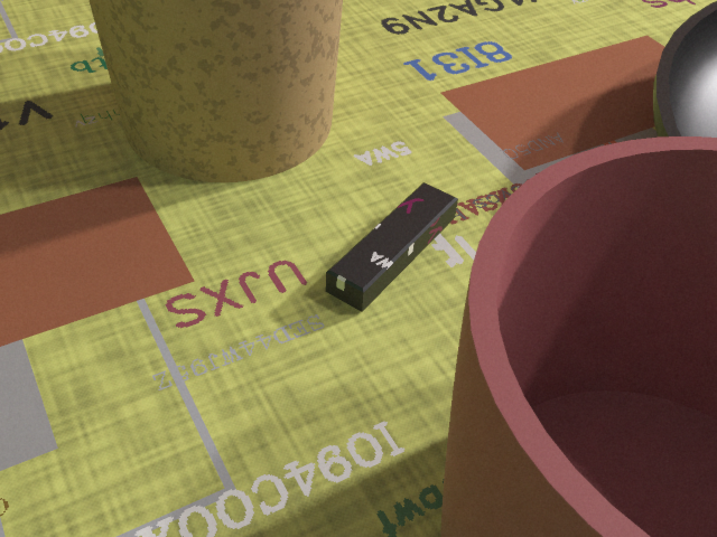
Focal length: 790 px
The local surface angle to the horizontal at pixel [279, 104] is 87 degrees.
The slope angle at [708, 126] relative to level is 25 degrees.
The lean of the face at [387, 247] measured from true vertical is 90 degrees.
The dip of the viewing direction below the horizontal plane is 45 degrees.
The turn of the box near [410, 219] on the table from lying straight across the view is 54 degrees.
